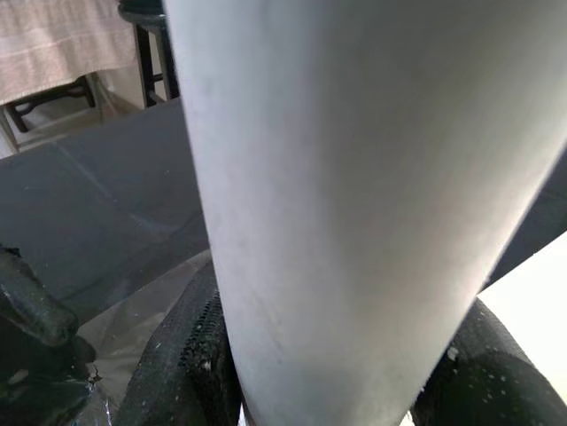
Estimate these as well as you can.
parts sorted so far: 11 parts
So how far away from us is the leg at (x=355, y=195) in this picture? Tell me briefly.
=> About 4.4 centimeters from the camera.
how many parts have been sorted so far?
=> 11 parts have been sorted so far.
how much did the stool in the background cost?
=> can't tell from the photo
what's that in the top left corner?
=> it's a light, beige-ish cloth hanging down over some furniture.
Calculate the distance from the spot at (x=120, y=283) to the leg at (x=355, y=195). Tell me briefly.
=> Best guess: 19.3 centimeters.
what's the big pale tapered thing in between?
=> it's between the two black gripper fingers.
